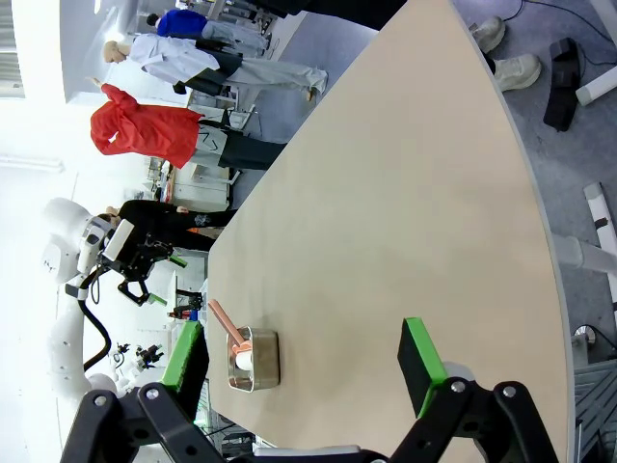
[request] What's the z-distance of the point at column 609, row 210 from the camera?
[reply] 28.2 inches or so.
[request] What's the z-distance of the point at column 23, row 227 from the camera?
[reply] 138.5 inches or so.
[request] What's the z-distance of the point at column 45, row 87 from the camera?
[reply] 128.4 inches or so.
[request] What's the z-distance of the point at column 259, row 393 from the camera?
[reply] 27.5 inches or so.
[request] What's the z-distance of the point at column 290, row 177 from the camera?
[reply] 26.0 inches or so.
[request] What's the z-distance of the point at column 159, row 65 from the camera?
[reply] 72.6 inches or so.
